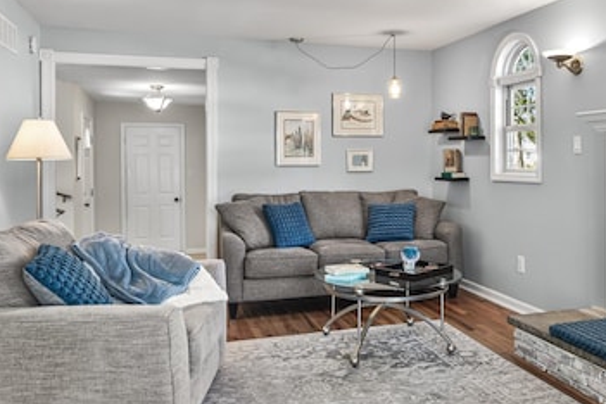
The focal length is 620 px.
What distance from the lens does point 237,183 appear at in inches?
233

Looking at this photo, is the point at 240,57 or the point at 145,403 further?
the point at 240,57

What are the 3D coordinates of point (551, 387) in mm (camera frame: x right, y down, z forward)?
(1326, 989, 3218)

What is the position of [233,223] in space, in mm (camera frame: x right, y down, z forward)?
(-562, 174, 5349)

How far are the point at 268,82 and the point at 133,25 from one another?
129 centimetres

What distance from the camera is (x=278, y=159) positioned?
6001 mm

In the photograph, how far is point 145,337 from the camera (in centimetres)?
257

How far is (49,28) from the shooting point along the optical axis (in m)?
5.49

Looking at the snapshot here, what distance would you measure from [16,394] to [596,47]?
3707mm

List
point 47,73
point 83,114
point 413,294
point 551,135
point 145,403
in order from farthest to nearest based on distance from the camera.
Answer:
point 83,114 → point 47,73 → point 551,135 → point 413,294 → point 145,403

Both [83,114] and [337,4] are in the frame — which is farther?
[83,114]

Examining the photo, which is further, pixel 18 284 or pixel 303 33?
pixel 303 33

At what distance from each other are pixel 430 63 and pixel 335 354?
3558mm

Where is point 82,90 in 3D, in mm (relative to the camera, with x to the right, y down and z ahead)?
(-2756, -1424, 8190)

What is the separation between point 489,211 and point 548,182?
91 centimetres

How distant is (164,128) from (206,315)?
6782 mm

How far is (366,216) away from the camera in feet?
19.1

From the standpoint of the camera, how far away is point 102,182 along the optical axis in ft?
30.7

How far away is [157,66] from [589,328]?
13.8 feet

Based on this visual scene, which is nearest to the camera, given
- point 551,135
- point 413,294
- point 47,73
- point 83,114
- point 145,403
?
point 145,403

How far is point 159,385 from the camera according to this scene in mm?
2569

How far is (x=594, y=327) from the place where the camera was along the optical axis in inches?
129

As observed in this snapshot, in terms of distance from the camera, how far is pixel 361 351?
396 cm
